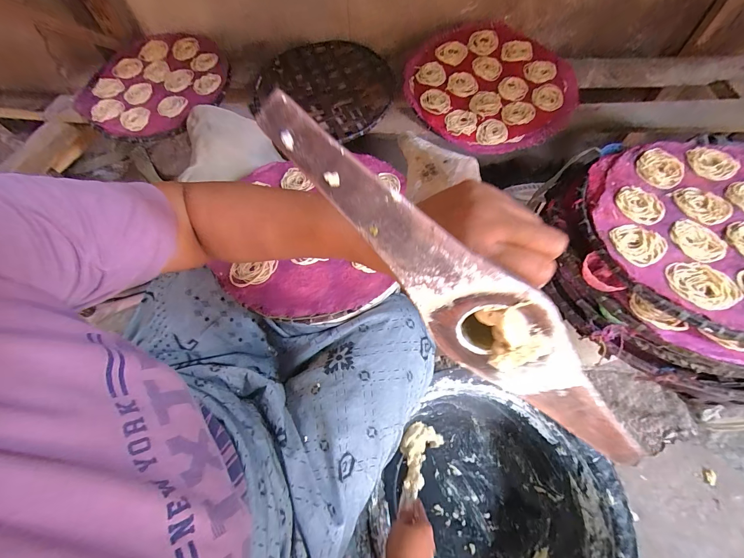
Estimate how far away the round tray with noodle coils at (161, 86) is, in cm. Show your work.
Edge pixels: (96, 128), (216, 44)
Physical size ~ 36.2 cm
Size in the image = sqrt((216 - 96)**2 + (128 - 44)**2) = 146 px
Focal length ~ 320 px
Distance = focal length * physical size / size in the image = 320 * 36.2 / 146 = 79.3 cm
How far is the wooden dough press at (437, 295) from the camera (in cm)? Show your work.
Edge pixels: (267, 99), (640, 458)
Physical size ~ 29.5 cm
Size in the image = sqrt((640 - 267)**2 + (458 - 99)**2) = 518 px
Distance = focal length * physical size / size in the image = 320 * 29.5 / 518 = 18.2 cm
